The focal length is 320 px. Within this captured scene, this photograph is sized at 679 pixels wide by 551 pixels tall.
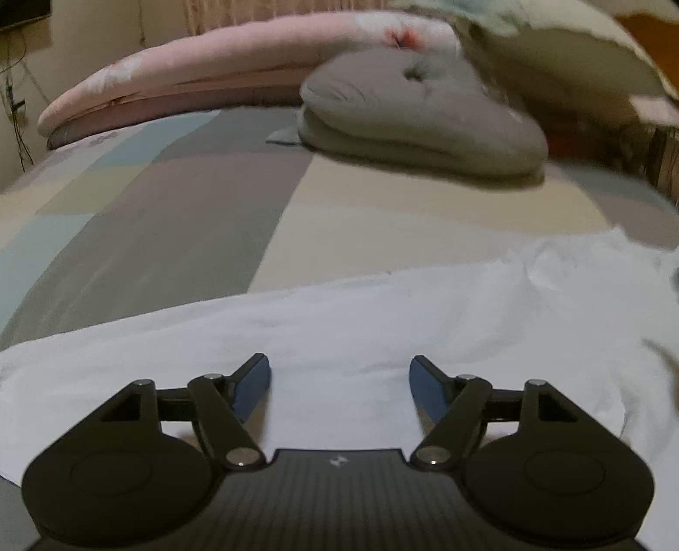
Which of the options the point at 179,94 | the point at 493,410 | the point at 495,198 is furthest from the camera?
the point at 179,94

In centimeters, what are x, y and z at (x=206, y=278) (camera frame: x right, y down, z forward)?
(-8.9, 0.2, 20.3)

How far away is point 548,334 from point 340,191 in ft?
0.678

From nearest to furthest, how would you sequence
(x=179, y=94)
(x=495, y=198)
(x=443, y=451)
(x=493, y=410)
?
(x=443, y=451) → (x=493, y=410) → (x=495, y=198) → (x=179, y=94)

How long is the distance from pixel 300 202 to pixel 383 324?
0.147 m

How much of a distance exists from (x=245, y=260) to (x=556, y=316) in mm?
212

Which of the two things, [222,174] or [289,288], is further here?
[222,174]

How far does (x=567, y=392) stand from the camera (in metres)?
0.131

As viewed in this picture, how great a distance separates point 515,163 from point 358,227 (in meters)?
0.199

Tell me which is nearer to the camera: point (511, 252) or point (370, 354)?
point (370, 354)

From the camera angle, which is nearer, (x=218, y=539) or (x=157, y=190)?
(x=218, y=539)

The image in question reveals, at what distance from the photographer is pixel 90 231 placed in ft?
0.849

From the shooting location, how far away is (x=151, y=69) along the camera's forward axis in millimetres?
497

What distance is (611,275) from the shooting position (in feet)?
0.656

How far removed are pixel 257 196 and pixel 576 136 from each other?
593 mm

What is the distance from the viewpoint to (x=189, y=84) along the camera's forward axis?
1.755 ft

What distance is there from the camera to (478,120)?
0.948 feet

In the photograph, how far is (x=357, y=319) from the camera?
0.563ft

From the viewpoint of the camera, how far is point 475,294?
0.624 feet

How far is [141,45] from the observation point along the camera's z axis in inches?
57.60

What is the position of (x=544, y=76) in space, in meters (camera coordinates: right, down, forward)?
(0.355, -0.348, 0.397)

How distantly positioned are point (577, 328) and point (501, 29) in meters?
0.348

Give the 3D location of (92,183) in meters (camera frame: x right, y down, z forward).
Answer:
(-0.356, -0.136, 0.354)
